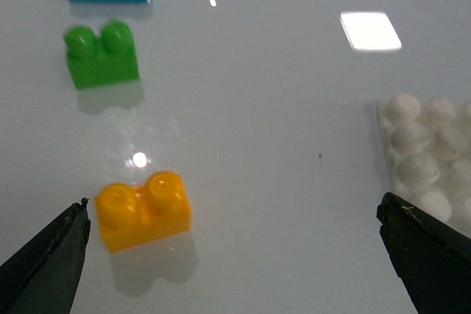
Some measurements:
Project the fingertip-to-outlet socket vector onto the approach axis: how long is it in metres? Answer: The camera can't see the outlet socket from here.
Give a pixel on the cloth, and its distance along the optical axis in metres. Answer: I can't tell, because I don't see any cloth.
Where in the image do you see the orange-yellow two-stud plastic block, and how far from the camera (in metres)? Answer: (143, 211), 0.238 m
